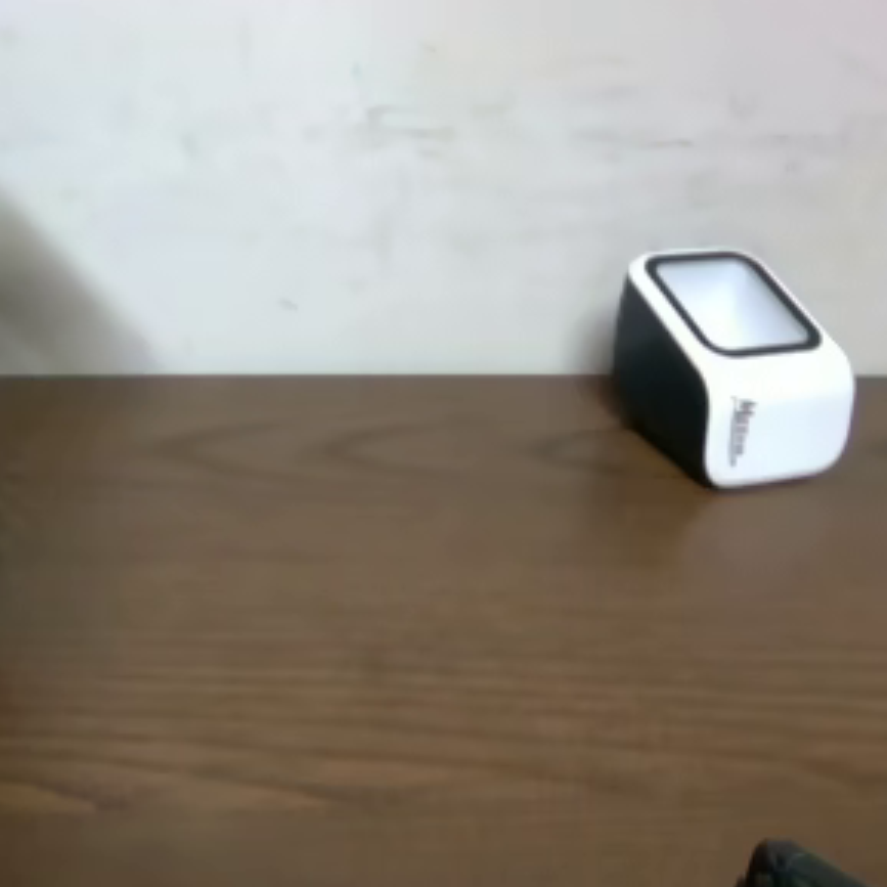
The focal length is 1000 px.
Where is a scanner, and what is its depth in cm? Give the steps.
Pixel: (741, 366)
Edges: (612, 369), (851, 369)
Apparent size = 851 - 612 = 239 px
Real size ~ 12.5 cm
Distance = focal length * real size / apparent size = 1000 * 12.5 / 239 = 52.3 cm
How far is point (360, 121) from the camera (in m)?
0.545
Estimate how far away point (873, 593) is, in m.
0.431
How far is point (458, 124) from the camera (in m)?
0.548
